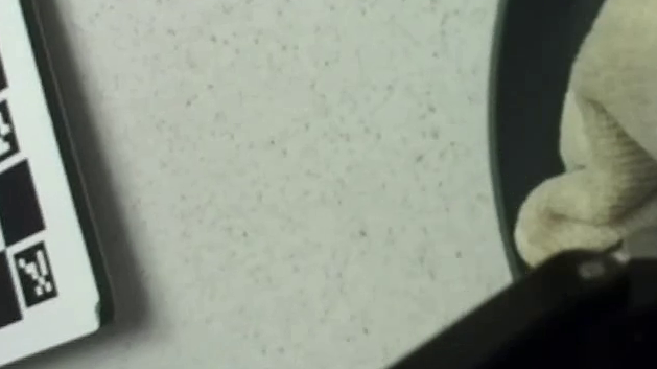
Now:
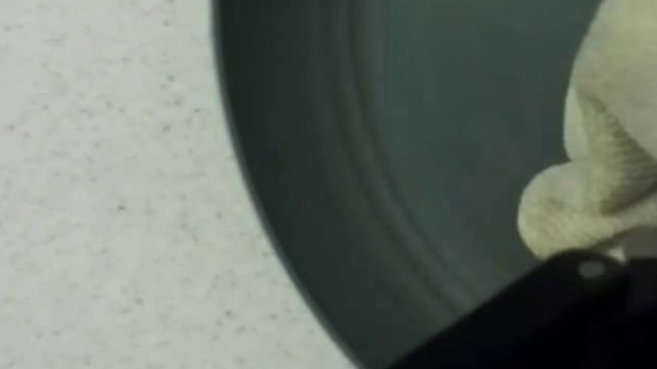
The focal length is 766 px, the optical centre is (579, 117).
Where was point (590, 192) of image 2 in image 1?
moved
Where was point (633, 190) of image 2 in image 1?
moved
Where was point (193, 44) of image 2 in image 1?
[459, 77]
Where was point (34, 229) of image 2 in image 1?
[277, 245]
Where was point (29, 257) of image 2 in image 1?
[268, 272]
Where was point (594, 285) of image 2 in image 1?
on the gripper
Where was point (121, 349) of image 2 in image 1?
out of view
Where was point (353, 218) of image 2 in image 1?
hidden
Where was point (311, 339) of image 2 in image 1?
out of view
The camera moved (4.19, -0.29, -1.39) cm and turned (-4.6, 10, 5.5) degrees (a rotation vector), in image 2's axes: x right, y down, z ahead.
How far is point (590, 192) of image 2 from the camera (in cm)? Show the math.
In image 1: it moved, so can't triangulate
Depth by eye ~ 17.7 cm
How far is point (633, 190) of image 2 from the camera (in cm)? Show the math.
In image 1: it moved, so can't triangulate
Depth by eye ~ 17.6 cm
